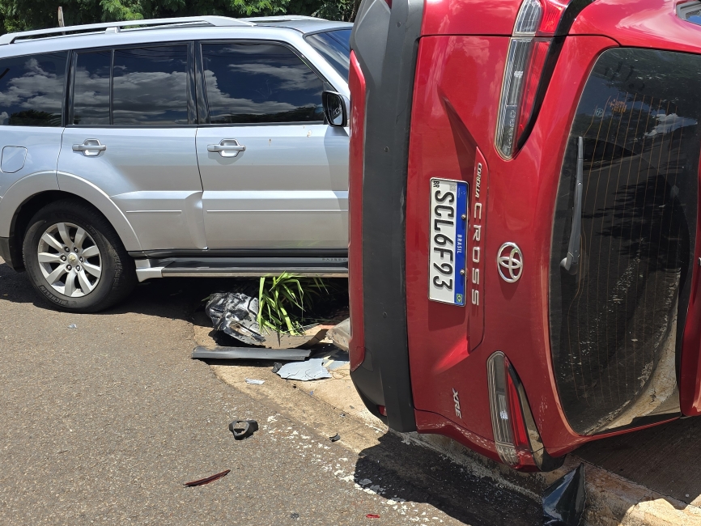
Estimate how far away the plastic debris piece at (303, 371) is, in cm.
495.7
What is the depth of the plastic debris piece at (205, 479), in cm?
377.7
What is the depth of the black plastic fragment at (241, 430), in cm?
425.8
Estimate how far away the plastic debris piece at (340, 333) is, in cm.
498.4
